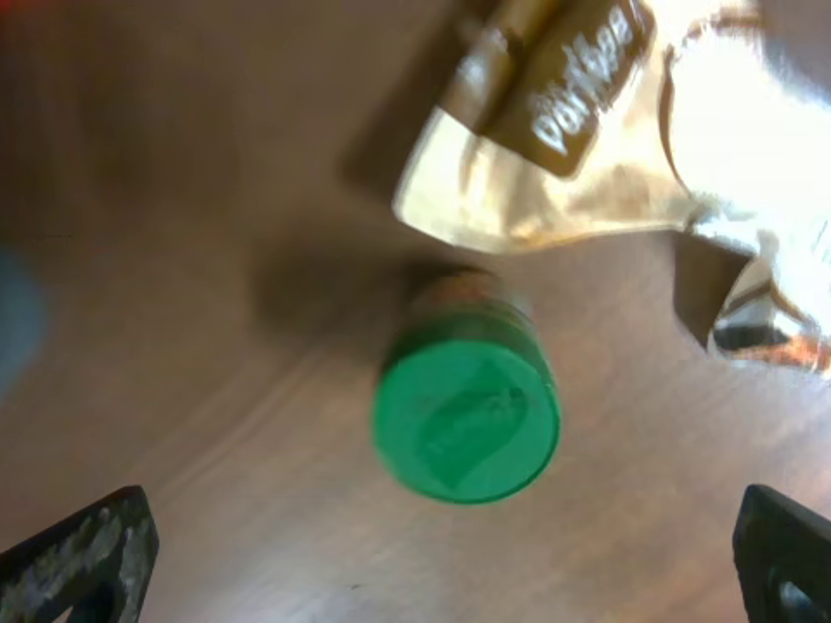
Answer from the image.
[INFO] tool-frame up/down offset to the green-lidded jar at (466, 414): 0.04 meters down
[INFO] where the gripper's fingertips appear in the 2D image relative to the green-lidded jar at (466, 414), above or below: below
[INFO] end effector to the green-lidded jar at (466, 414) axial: 0.09 meters
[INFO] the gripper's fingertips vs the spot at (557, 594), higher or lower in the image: higher
